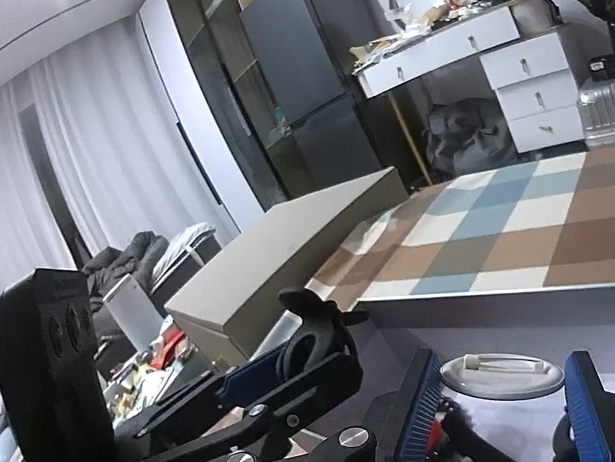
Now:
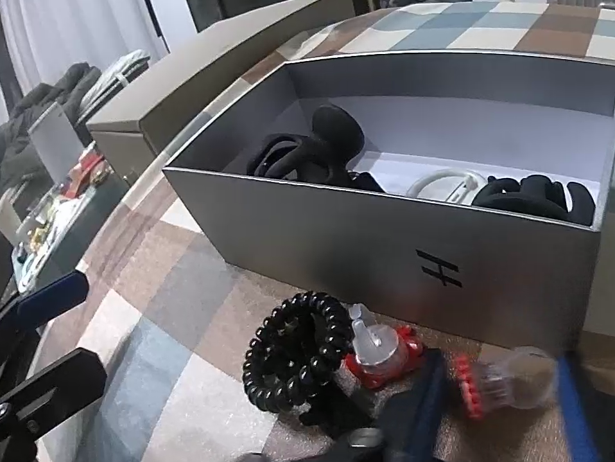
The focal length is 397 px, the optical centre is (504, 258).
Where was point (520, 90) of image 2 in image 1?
[579, 316]
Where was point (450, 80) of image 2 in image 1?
[515, 314]
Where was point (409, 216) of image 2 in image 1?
out of view
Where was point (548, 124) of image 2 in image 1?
[610, 338]
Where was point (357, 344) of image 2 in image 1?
out of view
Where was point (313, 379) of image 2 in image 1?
out of view
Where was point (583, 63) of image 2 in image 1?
out of view
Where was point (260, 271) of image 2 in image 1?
out of view
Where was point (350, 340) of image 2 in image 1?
out of view
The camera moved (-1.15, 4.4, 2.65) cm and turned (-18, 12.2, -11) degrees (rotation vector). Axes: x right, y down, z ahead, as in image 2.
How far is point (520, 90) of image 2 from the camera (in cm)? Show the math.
Match in image 1: (579, 316)
Lens distortion: too large to triangulate
Depth ≈ 16.2 cm
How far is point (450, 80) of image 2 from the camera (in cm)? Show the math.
Match in image 1: (515, 314)
Lens distortion: too large to triangulate
Depth ≈ 16.7 cm
